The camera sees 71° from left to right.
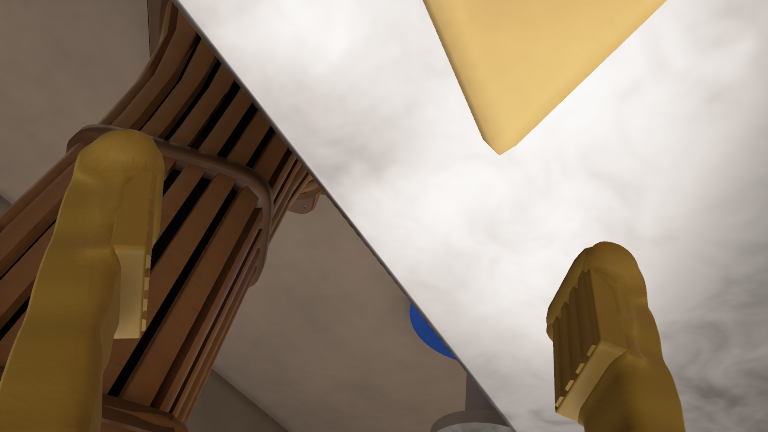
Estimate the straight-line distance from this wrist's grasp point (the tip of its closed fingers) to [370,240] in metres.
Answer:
0.250

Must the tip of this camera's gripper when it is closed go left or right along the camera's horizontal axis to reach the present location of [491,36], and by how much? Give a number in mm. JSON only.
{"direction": "right", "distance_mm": 47}

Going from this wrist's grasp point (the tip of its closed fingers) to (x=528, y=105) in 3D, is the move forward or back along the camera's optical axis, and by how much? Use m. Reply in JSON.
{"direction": "forward", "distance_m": 0.102}

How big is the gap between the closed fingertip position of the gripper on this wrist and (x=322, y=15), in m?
0.186

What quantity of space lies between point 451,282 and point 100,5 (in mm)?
1087

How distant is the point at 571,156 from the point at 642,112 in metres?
0.044

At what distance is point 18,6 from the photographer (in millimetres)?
1156

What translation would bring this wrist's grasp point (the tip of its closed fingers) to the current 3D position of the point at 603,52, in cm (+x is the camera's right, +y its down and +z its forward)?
(9.3, -7.3, 8.6)

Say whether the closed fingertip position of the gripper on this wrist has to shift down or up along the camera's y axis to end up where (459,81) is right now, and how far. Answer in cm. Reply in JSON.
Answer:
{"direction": "up", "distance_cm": 6.8}

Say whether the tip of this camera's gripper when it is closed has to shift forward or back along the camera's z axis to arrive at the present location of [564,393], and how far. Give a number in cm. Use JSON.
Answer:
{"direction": "back", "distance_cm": 2.3}

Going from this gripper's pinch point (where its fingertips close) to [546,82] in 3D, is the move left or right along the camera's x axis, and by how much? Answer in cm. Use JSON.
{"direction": "right", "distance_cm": 7.2}

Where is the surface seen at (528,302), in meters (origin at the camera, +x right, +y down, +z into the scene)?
(0.108, 0.065, 0.403)

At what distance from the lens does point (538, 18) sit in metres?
0.213

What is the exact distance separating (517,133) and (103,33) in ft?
3.907

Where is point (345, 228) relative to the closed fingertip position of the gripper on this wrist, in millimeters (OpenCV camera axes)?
(-100, 29, 1304)

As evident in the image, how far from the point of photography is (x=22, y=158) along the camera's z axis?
145.3 centimetres

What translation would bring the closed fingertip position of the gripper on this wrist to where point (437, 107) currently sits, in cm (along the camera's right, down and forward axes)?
(3.3, -6.7, 17.2)

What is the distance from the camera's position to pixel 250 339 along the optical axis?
6.094 feet

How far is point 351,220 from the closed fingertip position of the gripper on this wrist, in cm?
24.1

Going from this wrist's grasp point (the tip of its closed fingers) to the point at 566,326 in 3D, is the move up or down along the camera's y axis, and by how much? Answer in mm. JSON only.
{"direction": "down", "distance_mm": 21}
